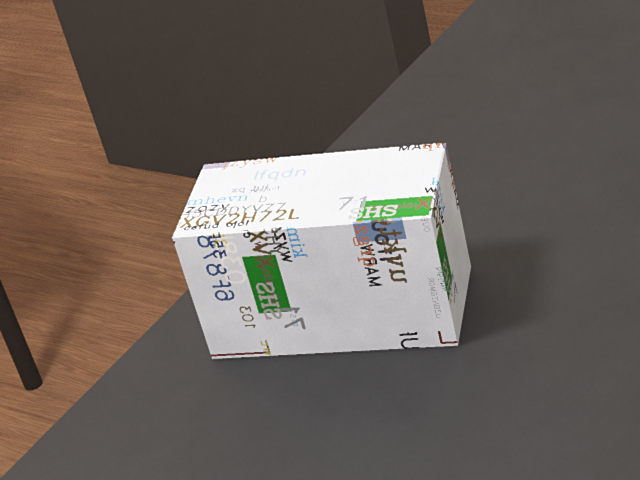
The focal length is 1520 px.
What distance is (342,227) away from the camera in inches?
27.13

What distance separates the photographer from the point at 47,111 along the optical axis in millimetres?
2964

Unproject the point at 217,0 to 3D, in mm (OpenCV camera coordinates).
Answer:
(-158, -368, 2338)

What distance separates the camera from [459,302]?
0.73m

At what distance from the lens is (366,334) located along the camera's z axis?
724 millimetres

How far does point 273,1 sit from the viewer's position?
7.460 feet

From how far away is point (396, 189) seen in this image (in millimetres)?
701

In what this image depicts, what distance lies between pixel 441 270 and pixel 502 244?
9.4 centimetres

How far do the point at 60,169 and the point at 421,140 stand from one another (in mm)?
1955

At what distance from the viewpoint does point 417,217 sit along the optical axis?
67.9 centimetres

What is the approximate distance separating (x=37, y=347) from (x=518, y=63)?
151.6 centimetres

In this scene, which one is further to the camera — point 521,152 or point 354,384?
point 521,152

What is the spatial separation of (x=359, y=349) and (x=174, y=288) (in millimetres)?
1654

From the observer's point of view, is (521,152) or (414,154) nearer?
(414,154)

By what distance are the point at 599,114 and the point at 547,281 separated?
15.5 centimetres

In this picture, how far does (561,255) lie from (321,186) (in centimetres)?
13.1

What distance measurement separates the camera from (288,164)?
74.1 cm

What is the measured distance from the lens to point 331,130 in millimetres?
2368

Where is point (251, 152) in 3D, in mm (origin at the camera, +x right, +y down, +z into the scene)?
(-113, -144, 2502)

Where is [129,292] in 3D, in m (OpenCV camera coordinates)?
(-0.299, 0.082, 2.384)

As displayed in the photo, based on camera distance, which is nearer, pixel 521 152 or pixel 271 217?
pixel 271 217
